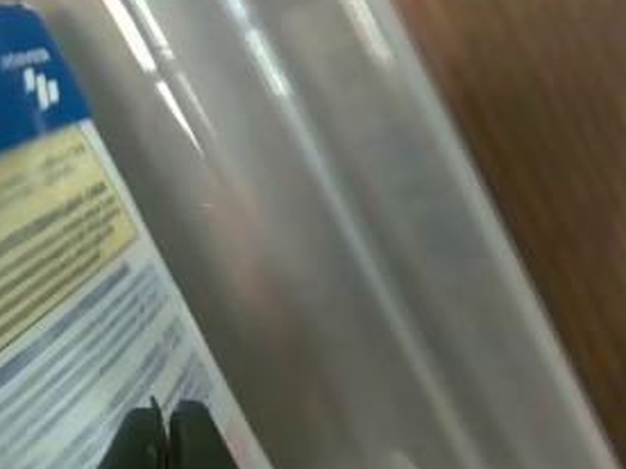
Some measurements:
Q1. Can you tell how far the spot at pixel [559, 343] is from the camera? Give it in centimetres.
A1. Around 22.7 cm.

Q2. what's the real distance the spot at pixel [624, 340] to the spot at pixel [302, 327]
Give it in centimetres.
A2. Around 9.8 cm.

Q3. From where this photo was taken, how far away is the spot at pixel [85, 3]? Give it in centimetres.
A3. Around 16.9 cm.

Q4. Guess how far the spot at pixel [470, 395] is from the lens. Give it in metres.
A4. Around 0.218 m.

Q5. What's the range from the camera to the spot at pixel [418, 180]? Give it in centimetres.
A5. Around 20.6 cm.

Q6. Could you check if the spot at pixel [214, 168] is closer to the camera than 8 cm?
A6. Nope.

